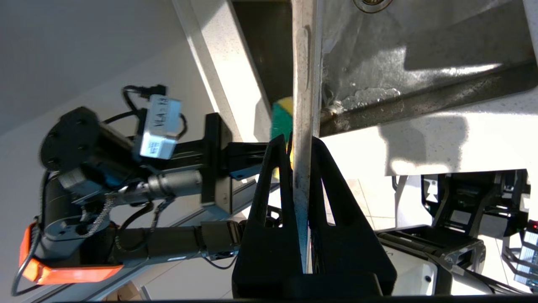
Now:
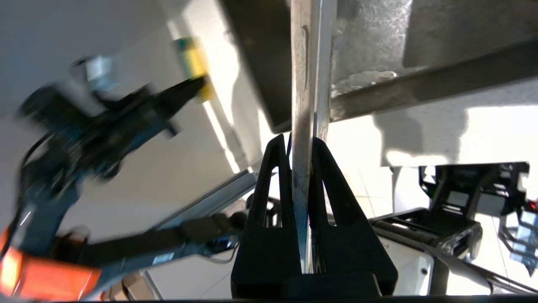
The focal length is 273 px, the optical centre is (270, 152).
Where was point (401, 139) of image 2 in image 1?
[405, 148]
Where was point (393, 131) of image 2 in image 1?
[397, 141]
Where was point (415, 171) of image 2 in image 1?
[417, 189]
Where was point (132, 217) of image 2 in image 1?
[141, 221]
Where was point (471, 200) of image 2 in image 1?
[474, 219]
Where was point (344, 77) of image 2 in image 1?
[351, 94]
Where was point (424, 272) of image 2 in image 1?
[428, 279]
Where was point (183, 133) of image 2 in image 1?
hidden
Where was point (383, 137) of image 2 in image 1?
[388, 147]
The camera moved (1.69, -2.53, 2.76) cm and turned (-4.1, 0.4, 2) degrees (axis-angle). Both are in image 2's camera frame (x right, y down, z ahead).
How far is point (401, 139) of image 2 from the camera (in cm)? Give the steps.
In image 1: (405, 148)
Lens distortion: small
With the camera's turn undone = (405, 148) rotated by (4.1, -0.4, -2) degrees = (403, 124)
Shift in y = 124 - 139 = -15 px
Pixels from centre = 124 - 152 = -28 px
Depth = (focal length · move down - pixels from centre · move ahead) / shift = (273 · (-2.53) - (-28) · 2.76) / (-15) = (-690.69 - (-77.28)) / (-15) = -613.41 / (-15) = 40.9 cm
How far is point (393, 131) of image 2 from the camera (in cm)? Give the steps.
In image 1: (397, 141)
Lens distortion: small
With the camera's turn undone = (397, 141) rotated by (4.1, -0.4, -2) degrees = (395, 117)
Shift in y = 117 - 131 = -14 px
Pixels from centre = 117 - 152 = -35 px
Depth = (focal length · move down - pixels from centre · move ahead) / shift = (273 · (-2.53) - (-35) · 2.76) / (-14) = (-690.69 - (-96.6)) / (-14) = -594.09 / (-14) = 42.4 cm
